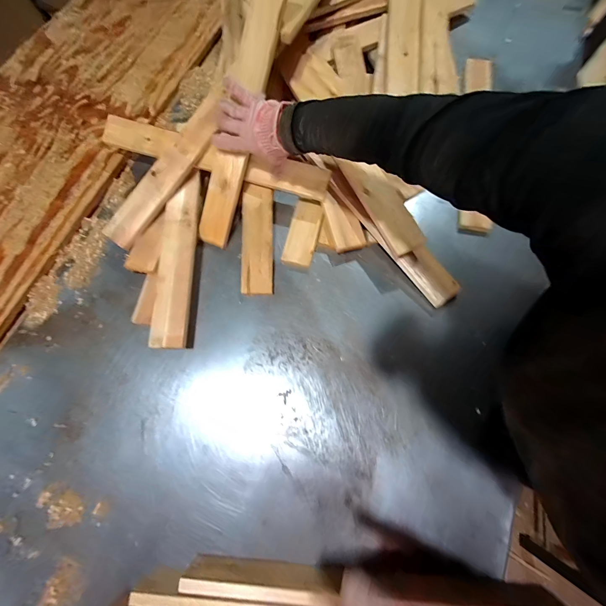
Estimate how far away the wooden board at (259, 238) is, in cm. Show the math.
Endpoints: (258, 185), (257, 295)
True span ≈ 22.0 cm
Span in pixels = √((258 − 257)² + (295 − 185)²) = 110 px
Focal length ≈ 270 px
Distance from the camera = focal length × true span / span in pixels = 270 × 22.0 / 110 = 54.0 cm
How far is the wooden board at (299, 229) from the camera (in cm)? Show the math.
Endpoints: (312, 201), (295, 267)
True span ≈ 14.0 cm
Span in pixels = √((312 − 295)² + (267 − 201)²) = 68 px
Distance from the camera = focal length × true span / span in pixels = 270 × 14.0 / 68 = 55.6 cm
